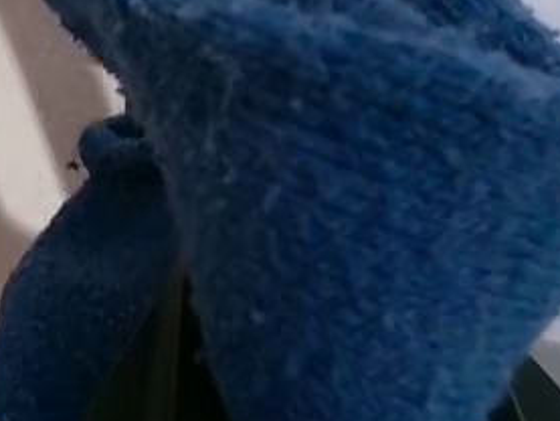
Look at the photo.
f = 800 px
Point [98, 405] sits 6 cm from the camera.
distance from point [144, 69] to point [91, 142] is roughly 6 cm
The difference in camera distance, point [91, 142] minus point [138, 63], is 6 cm.
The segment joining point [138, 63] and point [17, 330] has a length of 5 cm.
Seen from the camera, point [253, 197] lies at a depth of 6 cm.
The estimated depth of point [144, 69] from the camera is 6 cm.
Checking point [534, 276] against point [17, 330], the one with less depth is point [534, 276].
